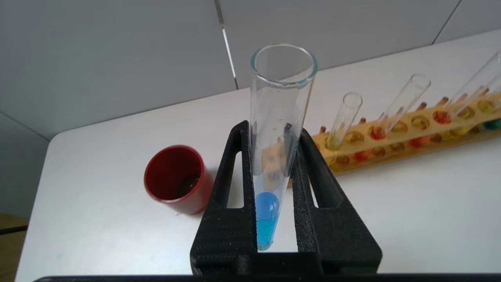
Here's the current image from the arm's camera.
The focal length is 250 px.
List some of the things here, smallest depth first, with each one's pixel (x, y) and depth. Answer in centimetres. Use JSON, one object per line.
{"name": "wooden test tube rack", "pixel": [417, 132], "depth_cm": 32.4}
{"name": "red cup", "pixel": [177, 177], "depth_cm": 39.9}

